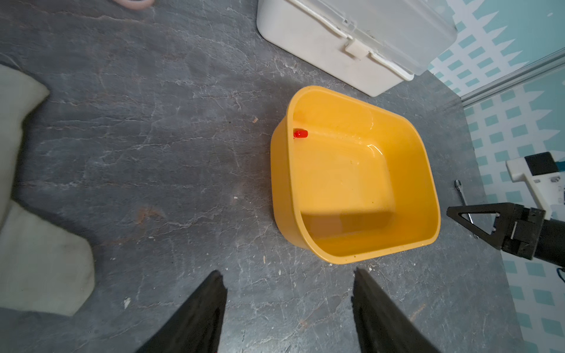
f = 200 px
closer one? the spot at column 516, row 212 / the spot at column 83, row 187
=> The spot at column 83, row 187.
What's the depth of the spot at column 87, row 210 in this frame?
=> About 14.4 centimetres.
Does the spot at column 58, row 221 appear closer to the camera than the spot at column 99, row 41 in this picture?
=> Yes.
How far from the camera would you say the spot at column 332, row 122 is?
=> About 27.0 centimetres.
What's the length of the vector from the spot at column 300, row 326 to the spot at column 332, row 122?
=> About 22.8 centimetres.
